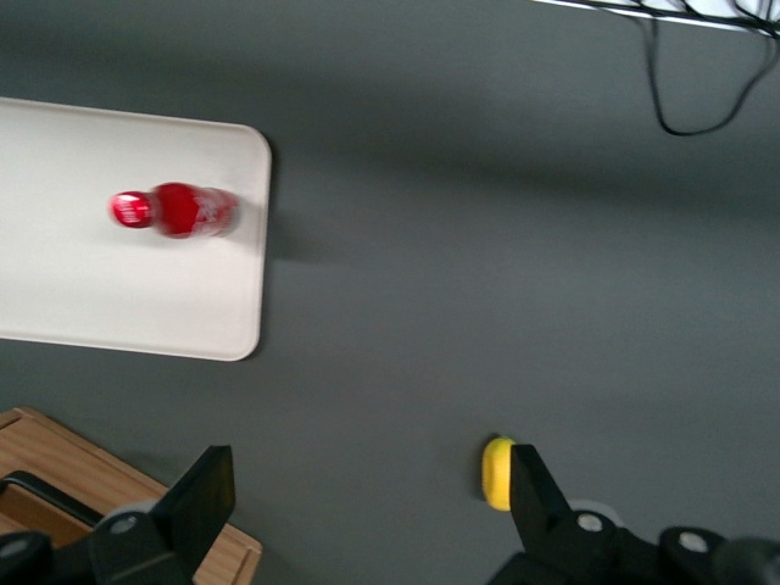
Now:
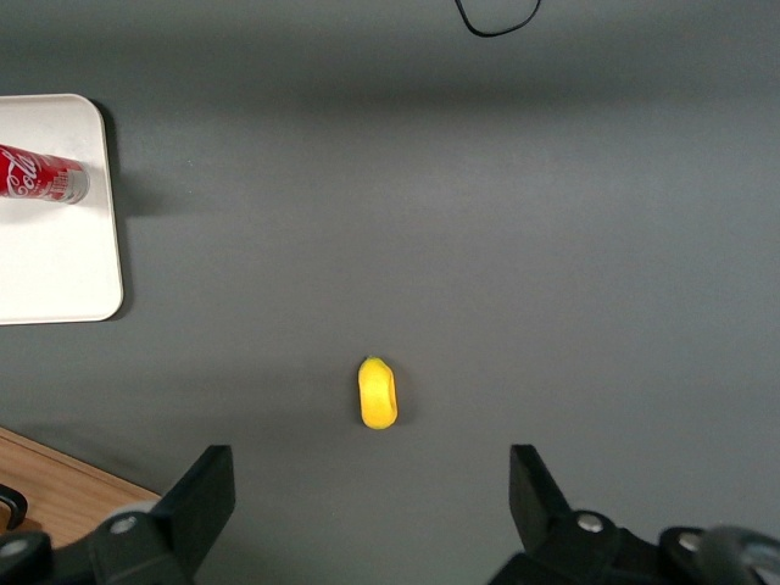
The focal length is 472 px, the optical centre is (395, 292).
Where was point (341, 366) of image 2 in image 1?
[467, 438]
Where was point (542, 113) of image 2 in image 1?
[713, 220]
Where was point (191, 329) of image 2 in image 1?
[322, 382]
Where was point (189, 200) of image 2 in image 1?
[343, 251]
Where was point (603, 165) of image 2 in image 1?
[761, 278]
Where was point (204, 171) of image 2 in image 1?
[364, 224]
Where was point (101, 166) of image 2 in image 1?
[259, 203]
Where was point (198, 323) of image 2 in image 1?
[329, 376]
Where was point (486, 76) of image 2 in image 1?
[666, 174]
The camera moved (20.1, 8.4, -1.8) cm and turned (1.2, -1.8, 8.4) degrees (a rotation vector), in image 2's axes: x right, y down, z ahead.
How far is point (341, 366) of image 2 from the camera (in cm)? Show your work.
Match in image 1: (467, 438)
Lens distortion: small
With the camera's turn undone = (467, 438) rotated by (-1.2, 1.8, -8.4) degrees = (504, 436)
Parallax in x = 504 − 341 = 163 px
Pixels from centre = 504 − 395 = 109 px
Depth = (focal length × move right − pixels from centre × move ahead) / parallax = (472 × 20.1 − 109 × (-1.8)) / 163 = (9487.2 − (-196.2)) / 163 = 9683.4 / 163 = 59.4 cm
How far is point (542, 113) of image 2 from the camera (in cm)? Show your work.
Match in image 1: (713, 220)
Lens distortion: small
With the camera's turn undone = (713, 220) rotated by (-1.2, 1.8, -8.4) degrees = (720, 181)
Parallax in x = 720 − 542 = 178 px
Pixels from centre = 720 − 395 = 325 px
Depth = (focal length × move right − pixels from centre × move ahead) / parallax = (472 × 20.1 − 325 × (-1.8)) / 178 = (9487.2 − (-585)) / 178 = 10072.2 / 178 = 56.6 cm
